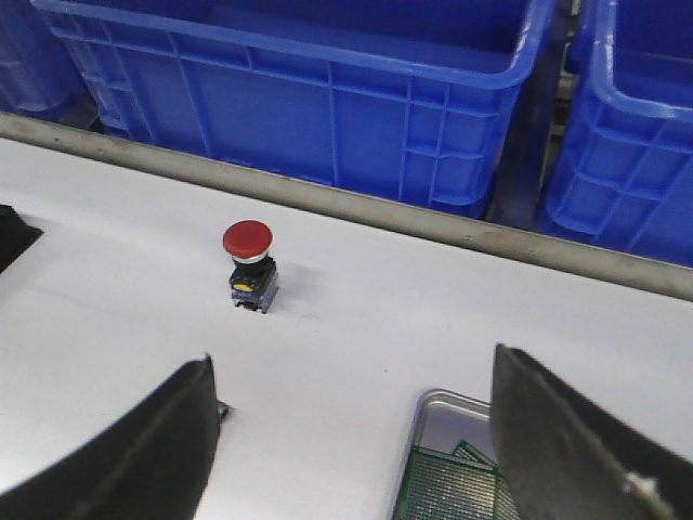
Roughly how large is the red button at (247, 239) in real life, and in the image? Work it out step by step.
Physical span ≈ 3.7 cm
Endpoints: (223, 239), (272, 239)
Span in the image = 272 − 223 = 49 px
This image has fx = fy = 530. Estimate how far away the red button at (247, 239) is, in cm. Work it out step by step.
Distance from the camera = focal length × physical span / span in the image = 530 × 3.7 / 49 = 40.0 cm
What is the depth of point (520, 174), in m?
0.508
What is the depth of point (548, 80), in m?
0.582
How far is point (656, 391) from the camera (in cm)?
40.5
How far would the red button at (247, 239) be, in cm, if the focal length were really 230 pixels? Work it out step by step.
Distance from the camera = focal length × physical span / span in the image = 230 × 3.7 / 49 = 17.4 cm
